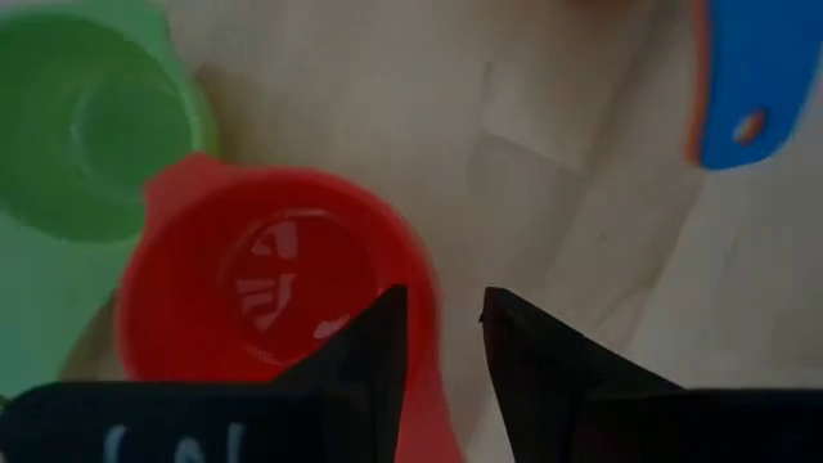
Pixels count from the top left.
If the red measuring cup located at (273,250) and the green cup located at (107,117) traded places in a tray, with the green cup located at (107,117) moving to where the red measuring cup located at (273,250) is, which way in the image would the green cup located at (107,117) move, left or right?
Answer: right
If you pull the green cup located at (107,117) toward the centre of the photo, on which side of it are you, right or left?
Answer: right
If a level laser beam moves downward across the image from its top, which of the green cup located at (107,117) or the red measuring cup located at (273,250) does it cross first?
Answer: the green cup
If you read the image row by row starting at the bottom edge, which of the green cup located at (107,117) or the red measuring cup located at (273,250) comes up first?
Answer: the red measuring cup
